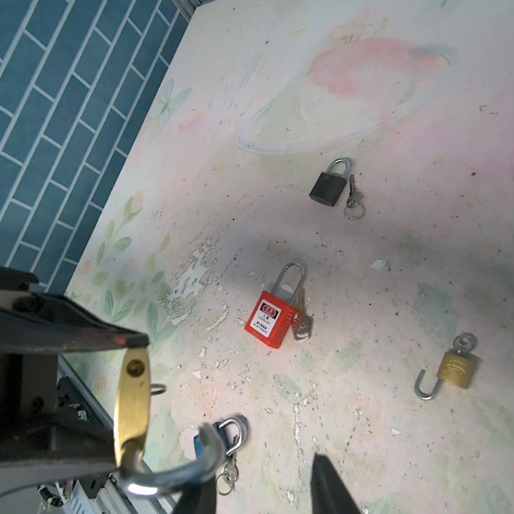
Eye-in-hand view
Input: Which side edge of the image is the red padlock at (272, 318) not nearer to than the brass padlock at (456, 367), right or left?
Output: Right.
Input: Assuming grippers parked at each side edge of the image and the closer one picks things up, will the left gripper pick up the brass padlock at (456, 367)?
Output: No.
